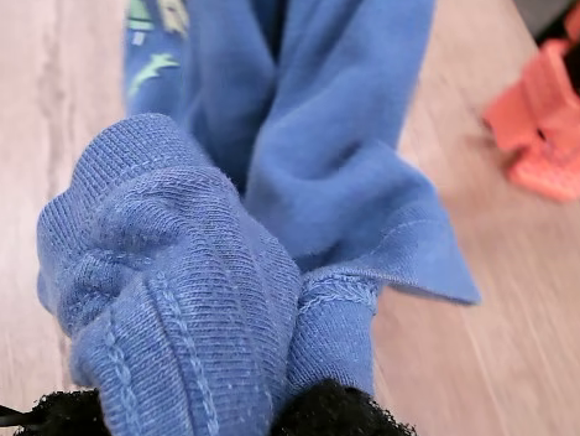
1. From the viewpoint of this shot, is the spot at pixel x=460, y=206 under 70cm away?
yes
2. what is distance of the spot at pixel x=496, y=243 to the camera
about 35.2cm
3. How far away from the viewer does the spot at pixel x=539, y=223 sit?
about 36.5cm
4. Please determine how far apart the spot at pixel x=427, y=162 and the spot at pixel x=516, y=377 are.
about 16.8cm
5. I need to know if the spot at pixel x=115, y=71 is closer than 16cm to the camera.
no
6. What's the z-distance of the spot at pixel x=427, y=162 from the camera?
about 36.3cm
